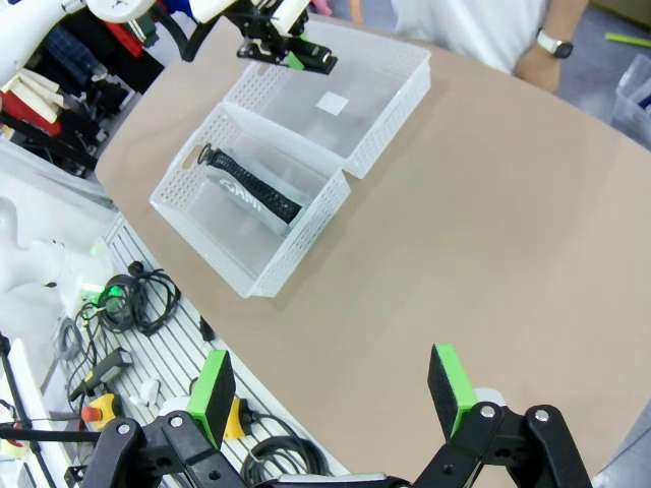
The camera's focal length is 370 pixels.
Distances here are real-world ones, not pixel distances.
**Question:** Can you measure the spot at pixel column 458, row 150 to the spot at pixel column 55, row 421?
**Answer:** 170.6 centimeters

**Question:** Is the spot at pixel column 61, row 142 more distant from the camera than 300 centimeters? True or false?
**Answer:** false

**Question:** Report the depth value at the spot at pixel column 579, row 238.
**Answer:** 39.0 centimeters

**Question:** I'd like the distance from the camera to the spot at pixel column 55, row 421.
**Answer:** 113.9 centimeters

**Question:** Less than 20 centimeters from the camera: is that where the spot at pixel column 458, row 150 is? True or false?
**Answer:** false

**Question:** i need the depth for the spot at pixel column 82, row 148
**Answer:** 230.8 centimeters

